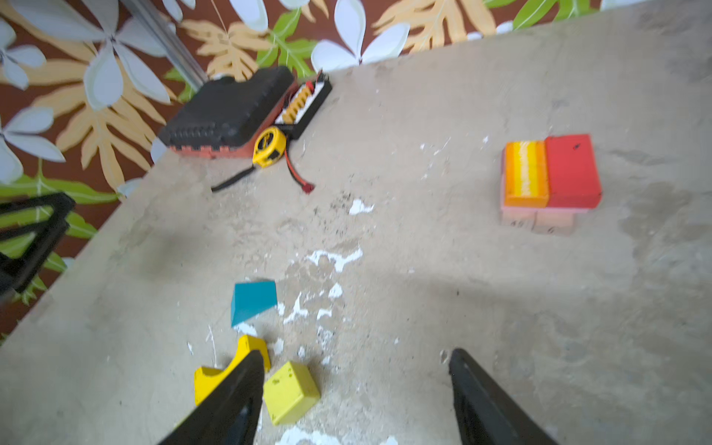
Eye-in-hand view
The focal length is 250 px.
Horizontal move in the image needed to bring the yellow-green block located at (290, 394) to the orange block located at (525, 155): right.
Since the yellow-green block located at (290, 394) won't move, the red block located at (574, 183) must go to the left in the image to meet it.
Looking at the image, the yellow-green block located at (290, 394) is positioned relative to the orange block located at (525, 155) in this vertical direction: down.
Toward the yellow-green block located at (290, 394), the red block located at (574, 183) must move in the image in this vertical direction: down.
